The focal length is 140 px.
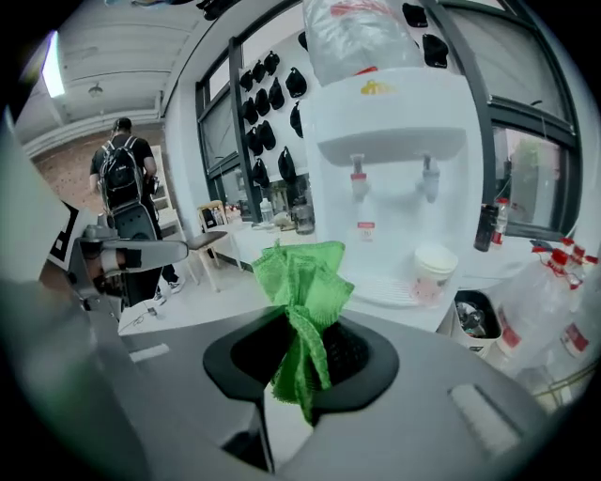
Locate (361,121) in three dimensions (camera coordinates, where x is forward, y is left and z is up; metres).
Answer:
(0.167, -0.088, 0.172)

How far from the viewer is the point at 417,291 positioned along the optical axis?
0.634 ft

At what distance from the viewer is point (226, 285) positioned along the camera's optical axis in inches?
42.42

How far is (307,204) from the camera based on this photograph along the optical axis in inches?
31.68

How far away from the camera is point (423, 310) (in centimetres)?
21.6

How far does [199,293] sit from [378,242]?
1.341 metres

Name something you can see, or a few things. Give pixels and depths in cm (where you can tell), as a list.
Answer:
- white cup (434,272)
- cloth (302,282)
- clear bottle (362,38)
- person (122,178)
- drip tray (386,286): 25.4 cm

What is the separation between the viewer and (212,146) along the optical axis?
135.6 centimetres

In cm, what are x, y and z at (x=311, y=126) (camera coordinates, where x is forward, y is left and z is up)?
(21.1, -1.6, 19.5)

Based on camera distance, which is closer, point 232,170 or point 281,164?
point 281,164

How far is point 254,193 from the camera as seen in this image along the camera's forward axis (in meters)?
1.233

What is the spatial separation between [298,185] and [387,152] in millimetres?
922

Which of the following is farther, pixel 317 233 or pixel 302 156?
pixel 302 156

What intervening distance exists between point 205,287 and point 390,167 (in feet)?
4.766

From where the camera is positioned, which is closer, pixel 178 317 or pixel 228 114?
pixel 178 317

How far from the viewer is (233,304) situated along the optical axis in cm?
86.0

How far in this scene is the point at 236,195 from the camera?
1543 millimetres

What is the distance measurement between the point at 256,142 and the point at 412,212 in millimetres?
1248
